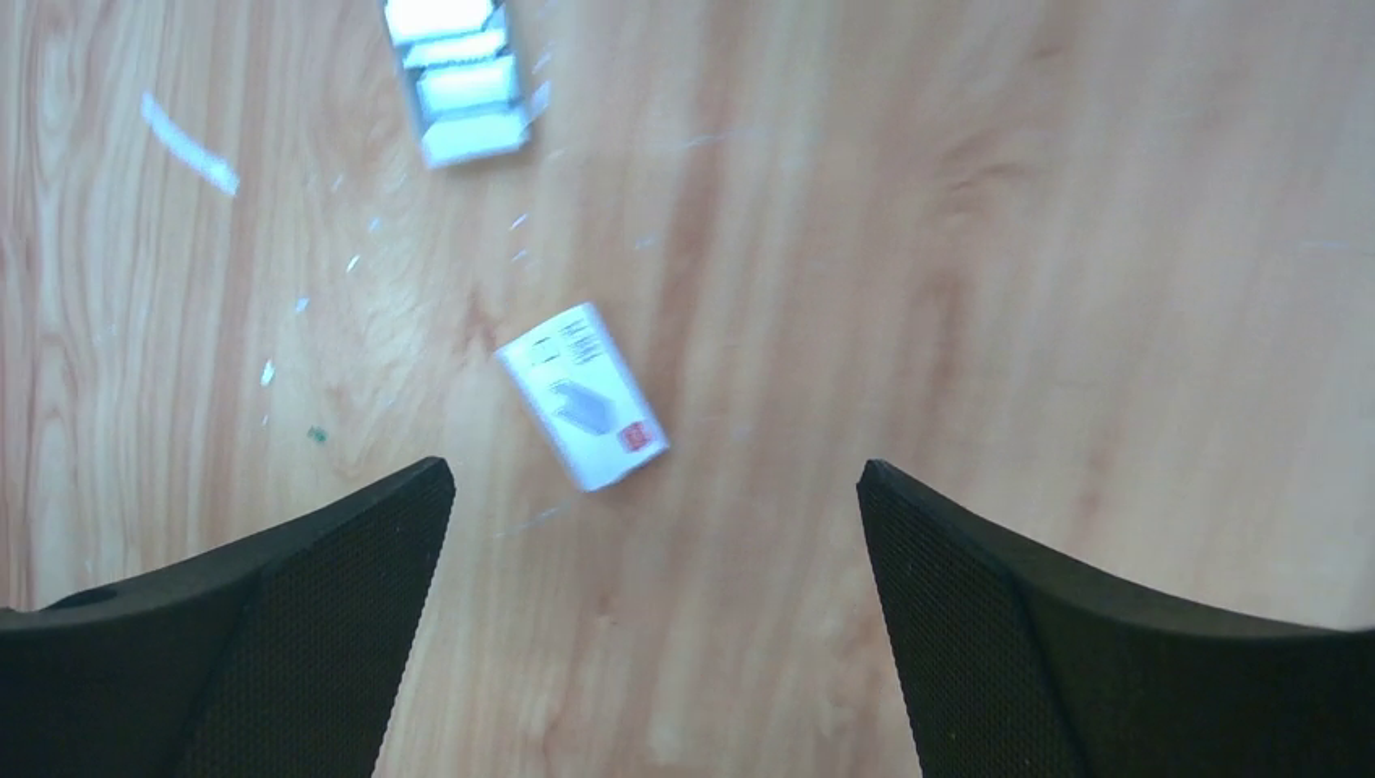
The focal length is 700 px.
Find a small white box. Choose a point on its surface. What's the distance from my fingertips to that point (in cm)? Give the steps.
Where the fingertips would meet: pixel (653, 477), depth ≈ 14.9 cm
Small white box: pixel (565, 365), depth ≈ 21.7 cm
Forward = object depth − fingertip depth = 21.7 − 14.9 = 6.8 cm
Right of the fingertips ≈ -3.0 cm
Down from the fingertips ≈ -2.6 cm
Total distance = √(forward² + right² + down²) = √(6.8² + (-3.0)² + (-2.6)²) = 7.9 cm
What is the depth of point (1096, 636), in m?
0.065
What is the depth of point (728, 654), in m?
0.269
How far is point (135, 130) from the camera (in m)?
0.207
